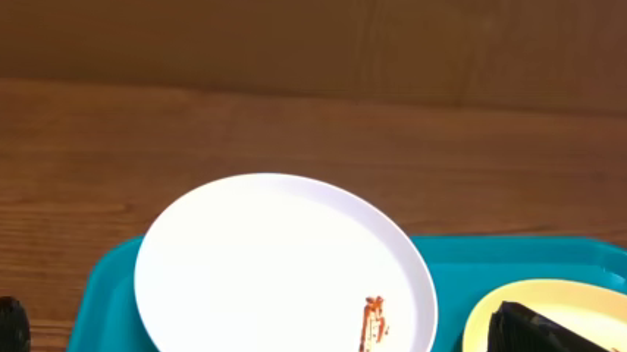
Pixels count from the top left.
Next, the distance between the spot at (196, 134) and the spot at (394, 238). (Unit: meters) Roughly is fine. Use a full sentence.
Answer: Between the spot at (196, 134) and the spot at (394, 238), the distance is 0.26 meters.
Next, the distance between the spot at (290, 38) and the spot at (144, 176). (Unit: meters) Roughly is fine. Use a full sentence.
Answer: Between the spot at (290, 38) and the spot at (144, 176), the distance is 0.26 meters.
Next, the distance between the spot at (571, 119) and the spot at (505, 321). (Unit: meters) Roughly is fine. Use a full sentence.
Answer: Between the spot at (571, 119) and the spot at (505, 321), the distance is 0.65 meters.
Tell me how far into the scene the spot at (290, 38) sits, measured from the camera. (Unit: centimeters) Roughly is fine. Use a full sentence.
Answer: From the lens, the spot at (290, 38) is about 58 centimeters away.
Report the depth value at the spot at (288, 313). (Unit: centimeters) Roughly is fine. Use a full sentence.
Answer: In this image, the depth of the spot at (288, 313) is roughly 31 centimeters.
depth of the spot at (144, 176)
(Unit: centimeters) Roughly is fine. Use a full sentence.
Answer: The camera is separated from the spot at (144, 176) by 42 centimeters.
